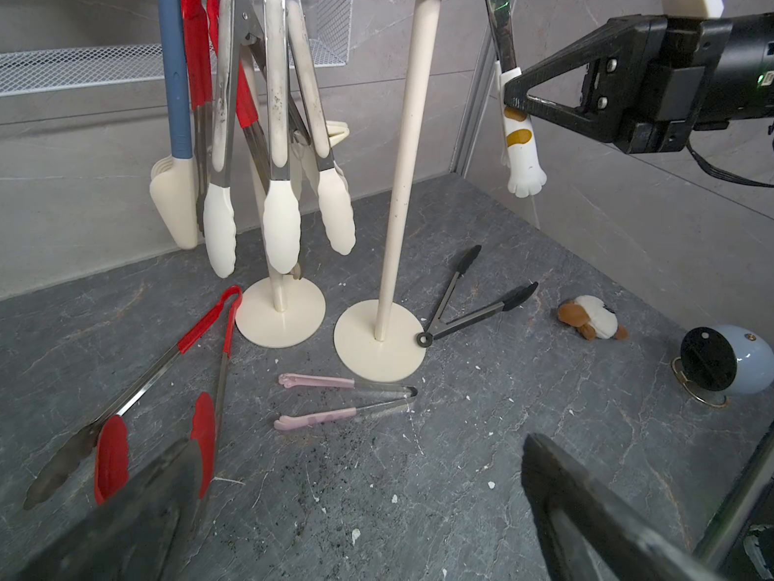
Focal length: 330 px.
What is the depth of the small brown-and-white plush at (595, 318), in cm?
51.7
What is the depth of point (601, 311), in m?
0.526
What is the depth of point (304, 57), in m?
0.291
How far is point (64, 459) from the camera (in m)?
0.351
